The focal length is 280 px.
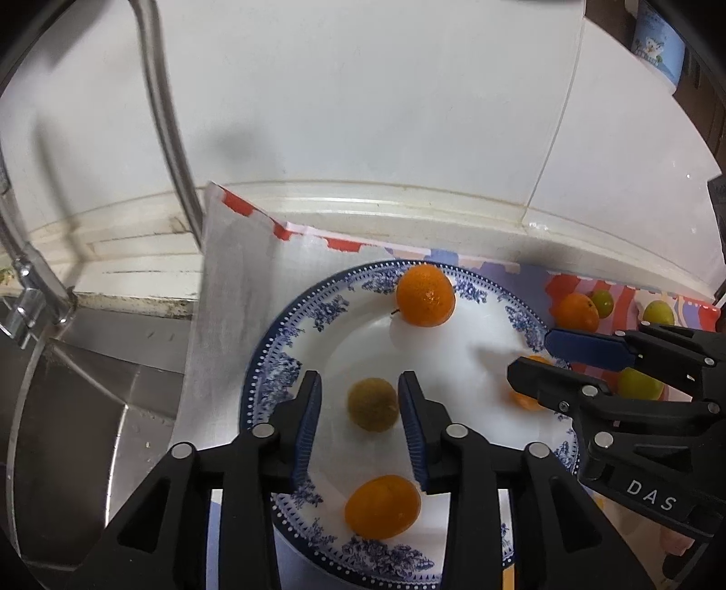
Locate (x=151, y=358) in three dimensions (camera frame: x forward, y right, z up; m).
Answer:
(0.180, -0.171, -0.041)

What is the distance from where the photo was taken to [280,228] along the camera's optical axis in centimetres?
17.8

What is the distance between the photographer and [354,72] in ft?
0.419

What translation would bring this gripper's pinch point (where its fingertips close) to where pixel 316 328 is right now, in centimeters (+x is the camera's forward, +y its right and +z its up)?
(4.5, -2.7, 2.2)

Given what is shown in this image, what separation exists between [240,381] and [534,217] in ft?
0.862

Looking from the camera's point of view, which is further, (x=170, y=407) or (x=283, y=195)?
(x=283, y=195)

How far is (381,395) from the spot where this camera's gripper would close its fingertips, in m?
0.014

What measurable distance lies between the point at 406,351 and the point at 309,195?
0.448 ft

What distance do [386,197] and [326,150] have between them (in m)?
0.059

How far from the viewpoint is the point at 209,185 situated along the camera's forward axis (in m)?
0.115

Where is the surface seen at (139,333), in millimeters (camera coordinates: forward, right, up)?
(192, -198, -23)

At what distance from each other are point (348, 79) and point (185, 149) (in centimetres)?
13.6

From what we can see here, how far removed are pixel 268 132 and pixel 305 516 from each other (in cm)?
23.5

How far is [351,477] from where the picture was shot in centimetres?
12.7

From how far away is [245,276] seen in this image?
0.485 ft

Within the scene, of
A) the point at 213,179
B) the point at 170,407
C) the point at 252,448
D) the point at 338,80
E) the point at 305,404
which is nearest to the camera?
the point at 252,448

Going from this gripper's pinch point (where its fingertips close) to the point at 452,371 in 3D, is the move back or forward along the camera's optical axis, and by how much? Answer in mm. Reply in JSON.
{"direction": "forward", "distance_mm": 38}

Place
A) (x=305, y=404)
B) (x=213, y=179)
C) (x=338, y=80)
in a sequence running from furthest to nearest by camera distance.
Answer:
(x=213, y=179), (x=338, y=80), (x=305, y=404)

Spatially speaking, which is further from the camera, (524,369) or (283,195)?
(283,195)

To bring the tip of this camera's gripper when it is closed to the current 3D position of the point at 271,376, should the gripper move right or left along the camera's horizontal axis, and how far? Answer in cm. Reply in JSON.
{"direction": "left", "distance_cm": 5.0}

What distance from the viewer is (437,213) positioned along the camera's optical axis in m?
0.204

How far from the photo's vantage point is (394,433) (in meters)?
0.144

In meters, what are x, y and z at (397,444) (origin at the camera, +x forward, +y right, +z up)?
(0.140, 0.021, -0.075)

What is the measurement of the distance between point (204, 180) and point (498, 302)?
25.7cm

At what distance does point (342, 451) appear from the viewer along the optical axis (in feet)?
0.445

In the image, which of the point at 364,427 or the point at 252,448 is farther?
the point at 364,427

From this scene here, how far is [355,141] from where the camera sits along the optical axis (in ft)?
0.553
